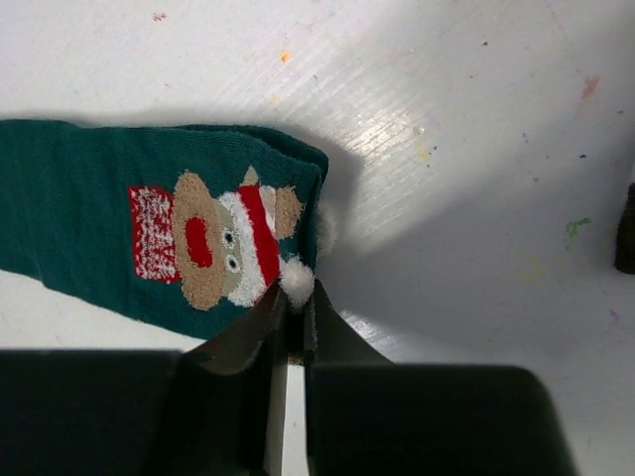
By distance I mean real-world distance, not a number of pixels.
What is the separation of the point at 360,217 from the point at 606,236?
2.92 inches

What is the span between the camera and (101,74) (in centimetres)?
16.5

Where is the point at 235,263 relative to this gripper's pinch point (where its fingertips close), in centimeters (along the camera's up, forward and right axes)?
(0.9, 0.1, -2.5)

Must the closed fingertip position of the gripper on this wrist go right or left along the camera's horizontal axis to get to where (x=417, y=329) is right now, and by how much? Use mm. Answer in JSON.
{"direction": "right", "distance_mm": 43}

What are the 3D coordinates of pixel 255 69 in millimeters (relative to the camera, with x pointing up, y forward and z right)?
(61, 139, -22)

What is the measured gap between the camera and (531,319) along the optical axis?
0.413 feet

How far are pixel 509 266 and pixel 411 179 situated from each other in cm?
4.2

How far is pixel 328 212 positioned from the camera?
0.468 ft

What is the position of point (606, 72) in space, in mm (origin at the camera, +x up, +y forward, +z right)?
(45, 102, 77)

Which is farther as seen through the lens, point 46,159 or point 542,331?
point 46,159

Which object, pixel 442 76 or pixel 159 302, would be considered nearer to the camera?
pixel 442 76

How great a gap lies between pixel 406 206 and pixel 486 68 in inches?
1.86

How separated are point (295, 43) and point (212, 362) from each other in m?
0.11

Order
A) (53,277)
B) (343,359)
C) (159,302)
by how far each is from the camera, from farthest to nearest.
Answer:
1. (53,277)
2. (159,302)
3. (343,359)

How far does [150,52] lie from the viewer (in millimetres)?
153

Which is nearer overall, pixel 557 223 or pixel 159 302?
pixel 557 223

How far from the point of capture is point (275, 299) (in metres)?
0.12

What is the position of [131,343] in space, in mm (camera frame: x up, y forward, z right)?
(-55, 205, -98)

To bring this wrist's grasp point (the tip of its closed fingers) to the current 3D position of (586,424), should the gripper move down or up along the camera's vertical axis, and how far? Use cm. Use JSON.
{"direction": "down", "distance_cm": 4.4}

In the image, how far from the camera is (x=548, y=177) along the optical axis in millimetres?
114

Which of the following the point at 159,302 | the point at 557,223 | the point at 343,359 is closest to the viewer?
the point at 343,359

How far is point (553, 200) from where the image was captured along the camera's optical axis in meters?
0.12

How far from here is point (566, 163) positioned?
11.1 centimetres

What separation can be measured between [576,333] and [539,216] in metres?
0.04

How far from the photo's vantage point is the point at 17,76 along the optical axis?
184mm

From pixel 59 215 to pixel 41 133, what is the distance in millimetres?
38

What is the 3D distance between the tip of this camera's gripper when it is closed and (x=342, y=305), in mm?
18
